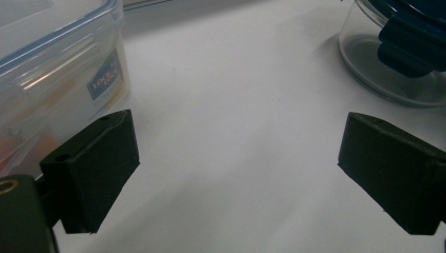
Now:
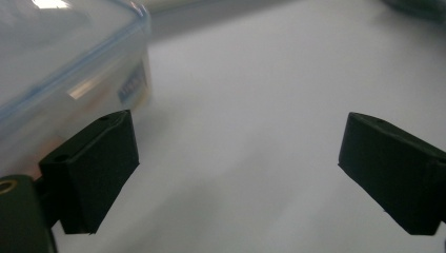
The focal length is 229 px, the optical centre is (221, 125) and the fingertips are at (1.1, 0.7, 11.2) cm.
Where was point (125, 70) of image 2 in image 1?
[95, 60]
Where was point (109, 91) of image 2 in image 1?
[76, 84]
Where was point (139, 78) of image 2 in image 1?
[112, 71]
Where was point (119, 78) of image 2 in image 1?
[87, 69]
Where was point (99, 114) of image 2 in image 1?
[65, 111]
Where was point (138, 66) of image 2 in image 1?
[110, 58]
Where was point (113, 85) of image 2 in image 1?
[80, 78]
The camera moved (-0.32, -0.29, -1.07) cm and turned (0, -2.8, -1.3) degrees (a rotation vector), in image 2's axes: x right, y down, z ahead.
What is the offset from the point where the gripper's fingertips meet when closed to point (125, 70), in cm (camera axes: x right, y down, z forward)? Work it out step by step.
Match in image 1: (95, 60)
Lens distortion: small
Without the rotation = (95, 60) rotated by (0, 2.8, 1.3) degrees = (111, 59)
Disparity in x = 111 - 125 = -14 px
Pixels from centre = 111 - 221 = -110 px
Depth = (focal length * move right - pixels from centre * move ahead) / disparity = (229 * (-0.32) - (-110) * (-1.07)) / (-14) = (-73.28 - 117.7) / (-14) = -190.98 / (-14) = 13.6 cm
Right of the camera = (x - centre x) * depth / focal length = (125 - 221) * 13.6 / 229 = -5.7 cm
Down from the camera = (y - centre y) * depth / focal length = (70 - 125) * 13.6 / 229 = -3.3 cm
From the fingertips = (right, down, depth) - fingertips = (-5.7, -3.3, 13.6) - (1.1, 0.7, 11.2) = (-6.8, -4.0, 2.4) cm
Between the fingers? no
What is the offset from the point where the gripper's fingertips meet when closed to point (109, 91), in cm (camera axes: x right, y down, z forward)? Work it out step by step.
Match in image 1: (76, 84)
Lens distortion: small
Without the rotation = (76, 84) rotated by (0, 2.8, 1.3) degrees = (92, 82)
Disparity in x = 92 - 109 = -17 px
Pixels from centre = 92 - 221 = -129 px
Depth = (focal length * move right - pixels from centre * move ahead) / disparity = (229 * (-0.32) - (-129) * (-1.07)) / (-17) = (-73.28 - 138.03) / (-17) = -211.31 / (-17) = 12.4 cm
Right of the camera = (x - centre x) * depth / focal length = (109 - 221) * 12.4 / 229 = -6.1 cm
Down from the camera = (y - centre y) * depth / focal length = (91 - 125) * 12.4 / 229 = -1.8 cm
From the fingertips = (right, down, depth) - fingertips = (-6.1, -1.8, 12.4) - (1.1, 0.7, 11.2) = (-7.2, -2.5, 1.2) cm
Between the fingers? no
